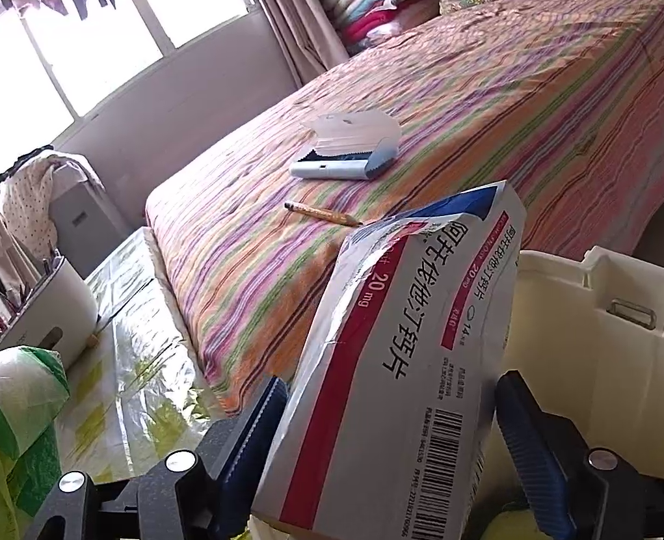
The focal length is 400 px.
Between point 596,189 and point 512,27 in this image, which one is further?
point 512,27

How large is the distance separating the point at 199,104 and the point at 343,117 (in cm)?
244.8

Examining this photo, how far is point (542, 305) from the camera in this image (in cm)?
21.1

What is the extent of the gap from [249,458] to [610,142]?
610 mm

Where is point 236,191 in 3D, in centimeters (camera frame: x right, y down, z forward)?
(-16.6, -13.4, 66.9)

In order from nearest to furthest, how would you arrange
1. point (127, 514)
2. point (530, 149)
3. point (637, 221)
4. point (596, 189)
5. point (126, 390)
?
point (127, 514)
point (126, 390)
point (530, 149)
point (596, 189)
point (637, 221)

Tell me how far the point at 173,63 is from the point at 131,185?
2.846 feet

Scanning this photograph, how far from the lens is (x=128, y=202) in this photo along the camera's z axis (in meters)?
2.420

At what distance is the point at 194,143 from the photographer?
253.8 centimetres

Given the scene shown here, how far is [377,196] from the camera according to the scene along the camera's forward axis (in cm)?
36.6

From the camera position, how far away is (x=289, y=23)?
239.5cm

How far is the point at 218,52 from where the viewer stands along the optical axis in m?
2.438

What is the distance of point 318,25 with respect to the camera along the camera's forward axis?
2385mm

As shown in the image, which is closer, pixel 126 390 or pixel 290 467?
pixel 290 467

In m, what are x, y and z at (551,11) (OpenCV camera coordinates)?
(0.593, -0.757, 0.842)

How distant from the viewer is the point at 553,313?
0.208 m

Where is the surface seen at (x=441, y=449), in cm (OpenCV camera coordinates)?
(2.6, 4.4, 8.8)

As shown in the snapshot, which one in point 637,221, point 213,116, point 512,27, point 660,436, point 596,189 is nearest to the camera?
point 660,436

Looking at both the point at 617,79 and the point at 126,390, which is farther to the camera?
the point at 617,79

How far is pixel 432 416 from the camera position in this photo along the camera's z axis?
0.092 metres

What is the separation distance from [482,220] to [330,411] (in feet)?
0.265

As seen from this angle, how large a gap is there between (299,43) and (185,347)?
8.787 ft

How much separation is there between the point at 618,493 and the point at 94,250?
7.463ft
